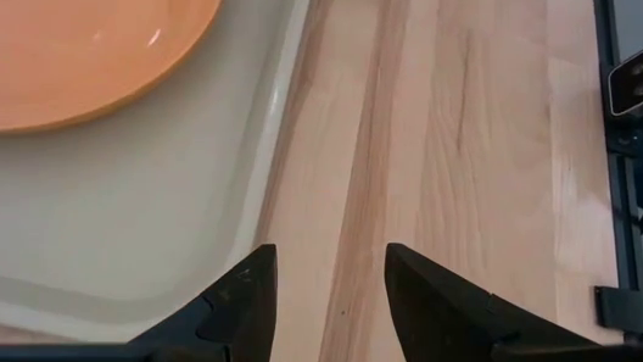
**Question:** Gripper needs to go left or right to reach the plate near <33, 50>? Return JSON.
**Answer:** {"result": "left"}

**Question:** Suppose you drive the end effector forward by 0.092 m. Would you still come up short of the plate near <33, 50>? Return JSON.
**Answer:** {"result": true}

